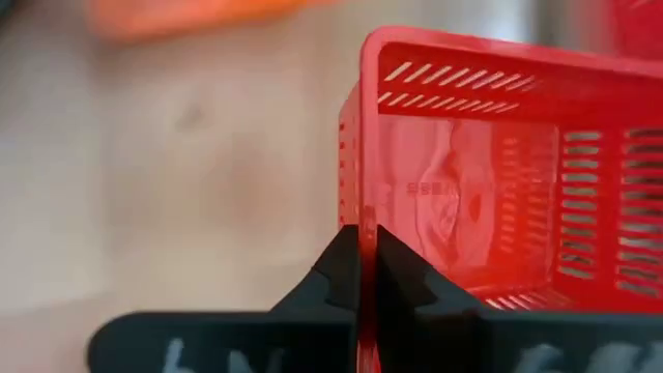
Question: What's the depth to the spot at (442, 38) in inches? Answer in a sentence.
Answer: In camera coordinates, the spot at (442, 38) has a depth of 4.0 inches.

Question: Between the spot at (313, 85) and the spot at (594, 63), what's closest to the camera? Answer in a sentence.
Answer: Weighing the spot at (313, 85) against the spot at (594, 63) for camera distance, the nearer is the spot at (594, 63).

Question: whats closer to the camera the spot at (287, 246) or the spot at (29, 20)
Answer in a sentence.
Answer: The spot at (287, 246) and the spot at (29, 20) differ in depth, and the closer of them is the spot at (29, 20).

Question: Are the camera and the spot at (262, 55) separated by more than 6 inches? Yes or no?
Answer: Yes

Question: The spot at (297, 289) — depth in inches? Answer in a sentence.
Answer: Relative to the camera, the spot at (297, 289) sits at a depth of 2.6 inches.

